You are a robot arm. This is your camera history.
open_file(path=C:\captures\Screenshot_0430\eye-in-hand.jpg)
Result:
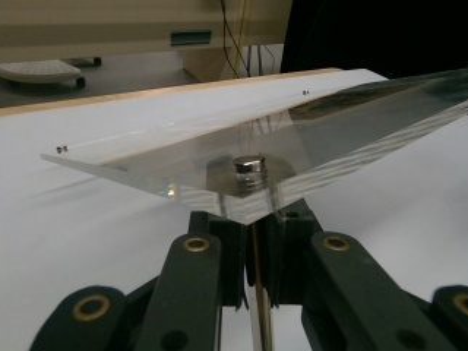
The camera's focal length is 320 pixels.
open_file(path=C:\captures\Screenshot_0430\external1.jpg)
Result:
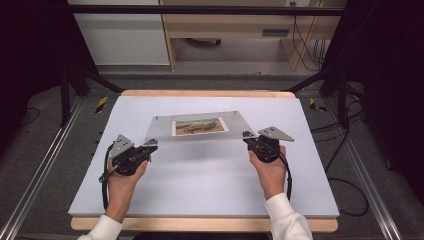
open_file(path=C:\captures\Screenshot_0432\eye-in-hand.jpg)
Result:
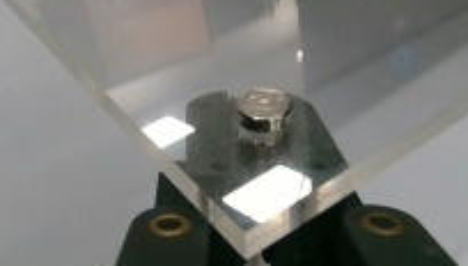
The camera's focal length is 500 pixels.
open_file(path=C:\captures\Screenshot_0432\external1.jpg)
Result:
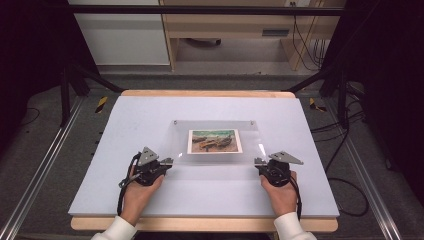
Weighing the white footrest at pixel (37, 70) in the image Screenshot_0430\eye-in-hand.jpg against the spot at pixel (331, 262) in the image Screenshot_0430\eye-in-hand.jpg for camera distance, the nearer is the spot at pixel (331, 262) in the image Screenshot_0430\eye-in-hand.jpg.
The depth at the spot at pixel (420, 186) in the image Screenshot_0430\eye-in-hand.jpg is 347 mm.
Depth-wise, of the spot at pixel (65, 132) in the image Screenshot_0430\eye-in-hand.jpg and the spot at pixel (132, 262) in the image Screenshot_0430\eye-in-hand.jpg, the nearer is the spot at pixel (132, 262) in the image Screenshot_0430\eye-in-hand.jpg.
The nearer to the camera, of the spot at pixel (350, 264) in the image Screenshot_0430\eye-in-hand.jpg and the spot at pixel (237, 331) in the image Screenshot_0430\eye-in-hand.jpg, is the spot at pixel (350, 264) in the image Screenshot_0430\eye-in-hand.jpg.
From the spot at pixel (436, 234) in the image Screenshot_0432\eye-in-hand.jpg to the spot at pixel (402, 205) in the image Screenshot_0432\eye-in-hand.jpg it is 12 mm.
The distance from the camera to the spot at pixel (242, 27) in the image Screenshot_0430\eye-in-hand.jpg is 1553 mm.
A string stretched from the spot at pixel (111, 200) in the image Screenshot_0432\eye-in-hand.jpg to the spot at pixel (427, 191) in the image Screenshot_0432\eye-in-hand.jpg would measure 94 mm.
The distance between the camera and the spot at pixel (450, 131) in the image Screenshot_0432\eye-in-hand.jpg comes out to 171 mm.
